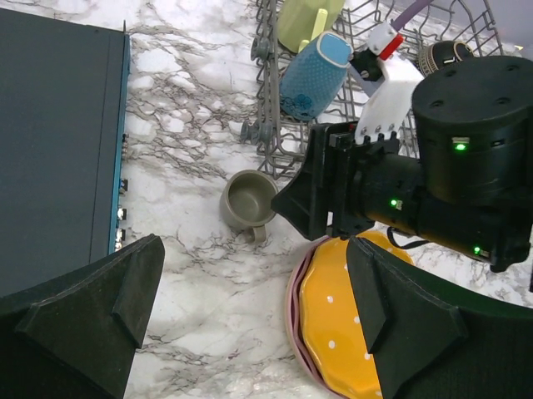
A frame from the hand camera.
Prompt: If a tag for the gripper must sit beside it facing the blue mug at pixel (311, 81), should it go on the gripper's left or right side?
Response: right

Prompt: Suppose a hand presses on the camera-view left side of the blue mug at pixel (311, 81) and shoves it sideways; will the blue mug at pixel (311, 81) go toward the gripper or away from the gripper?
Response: away from the gripper

